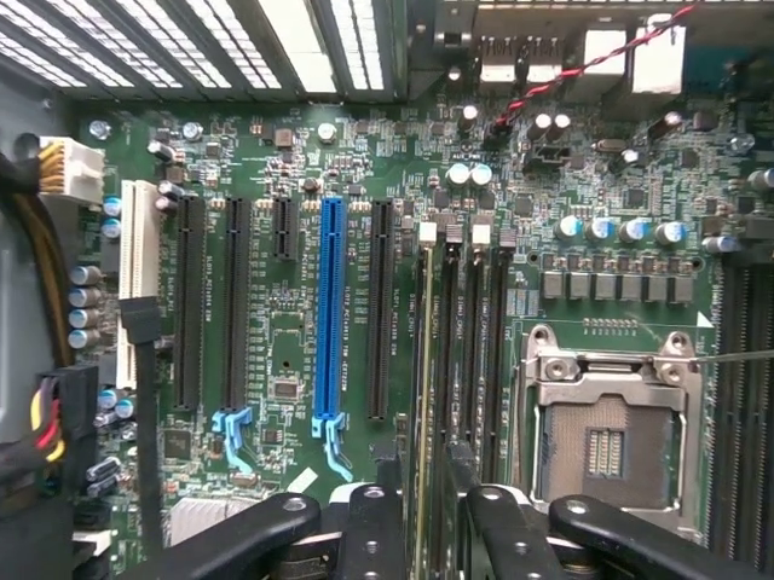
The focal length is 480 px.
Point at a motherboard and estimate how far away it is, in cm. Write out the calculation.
Position in the image: (413, 278)
Edges: (91, 328), (718, 324)
Size in pixels = √((718 - 91)² + (328 - 324)²) = 627 px
True size ≈ 26.8 cm
Depth = focal length × true size / size in pixels = 480 × 26.8 / 627 = 20.5 cm
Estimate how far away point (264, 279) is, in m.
0.205
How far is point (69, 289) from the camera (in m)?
0.203
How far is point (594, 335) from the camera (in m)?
0.197
